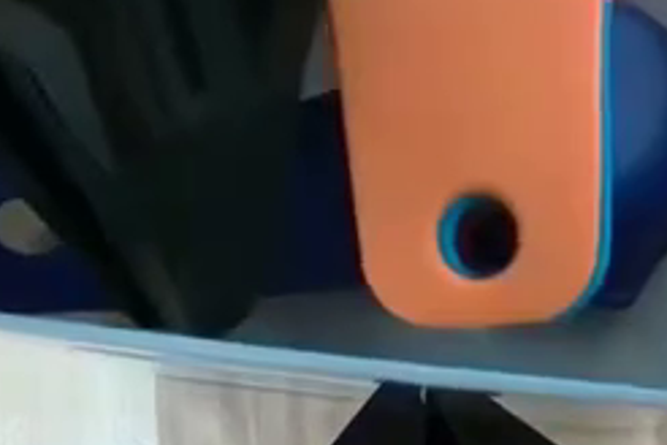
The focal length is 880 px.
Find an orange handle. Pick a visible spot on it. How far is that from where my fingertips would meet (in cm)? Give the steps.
Where the fingertips would meet: at (417, 414), depth ≈ 11.0 cm
Orange handle: at (478, 36), depth ≈ 8.9 cm
Ahead = object depth - fingertip depth = 8.9 - 11.0 = -2.1 cm
Right of the fingertips ≈ 0.4 cm
Down from the fingertips ≈ -4.2 cm
Total distance = sqrt(ahead^2 + right^2 + down^2) = sqrt((-2.1)^2 + 0.4^2 + (-4.2)^2) = 4.7 cm
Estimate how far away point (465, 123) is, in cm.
9.2
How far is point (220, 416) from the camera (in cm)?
16.5
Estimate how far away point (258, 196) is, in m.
0.105
